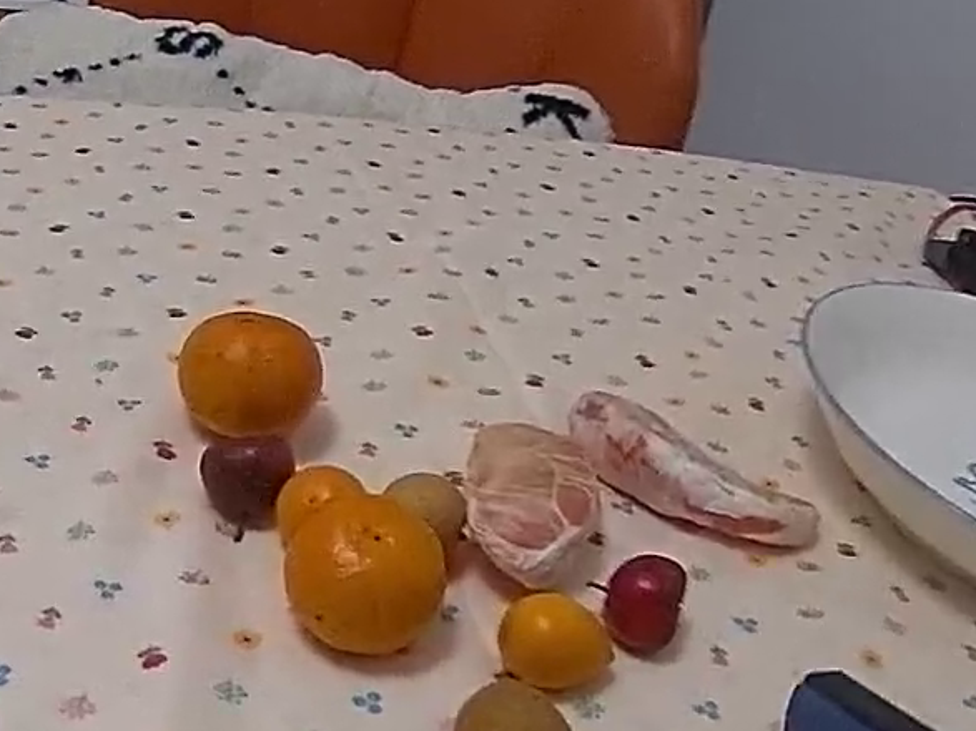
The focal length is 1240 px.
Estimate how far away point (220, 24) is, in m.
0.953
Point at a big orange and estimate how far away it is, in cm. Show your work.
Location: (364, 597)
Opposite edges: (364, 492), (364, 658)
Size in the image = 658 - 492 = 166 px
Physical size: about 4.1 cm
Distance = focal length * physical size / size in the image = 1240 * 4.1 / 166 = 30.6 cm
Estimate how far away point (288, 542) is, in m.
0.324
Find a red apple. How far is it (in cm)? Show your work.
Location: (642, 602)
Opposite edges: (633, 656), (650, 554)
Size in the image = sqrt((650 - 633)^2 + (656 - 554)^2) = 103 px
Physical size: about 2.8 cm
Distance = focal length * physical size / size in the image = 1240 * 2.8 / 103 = 33.7 cm
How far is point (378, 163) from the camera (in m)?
0.605
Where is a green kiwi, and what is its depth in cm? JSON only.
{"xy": [426, 505], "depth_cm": 33.0}
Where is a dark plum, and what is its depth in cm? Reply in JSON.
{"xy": [243, 480], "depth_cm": 33.6}
